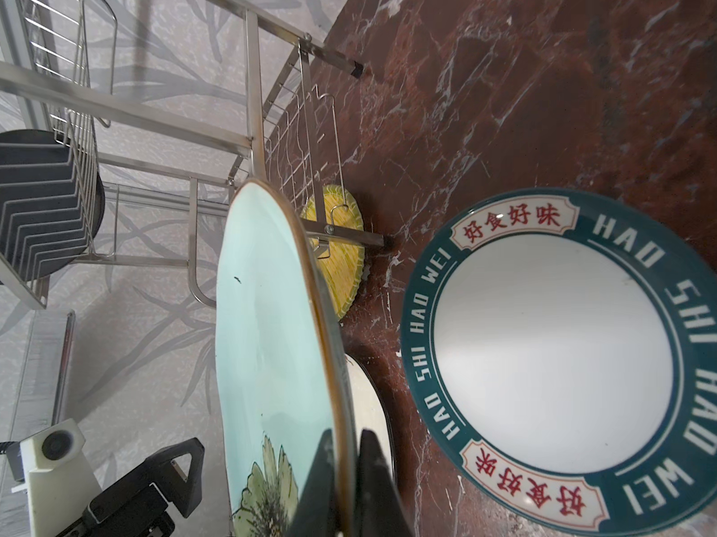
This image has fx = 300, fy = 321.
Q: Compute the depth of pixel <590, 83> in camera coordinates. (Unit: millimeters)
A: 204 mm
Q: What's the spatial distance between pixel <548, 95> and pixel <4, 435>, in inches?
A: 38.3 in
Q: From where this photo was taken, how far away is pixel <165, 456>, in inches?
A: 11.1 in
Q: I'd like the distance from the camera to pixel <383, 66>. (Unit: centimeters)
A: 36.6 cm
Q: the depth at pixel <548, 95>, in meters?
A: 0.224 m
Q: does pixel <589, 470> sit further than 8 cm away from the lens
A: yep
